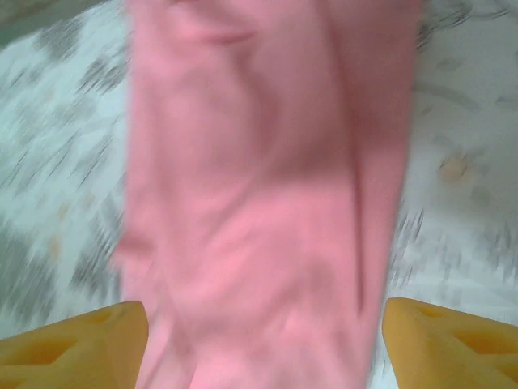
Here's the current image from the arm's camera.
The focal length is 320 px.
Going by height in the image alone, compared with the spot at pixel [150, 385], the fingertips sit higher.
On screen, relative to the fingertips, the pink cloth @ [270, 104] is higher.
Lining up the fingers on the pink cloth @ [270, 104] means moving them 0.4 cm to the right and 4.5 cm up.
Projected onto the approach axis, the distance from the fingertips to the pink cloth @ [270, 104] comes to 9.3 cm.
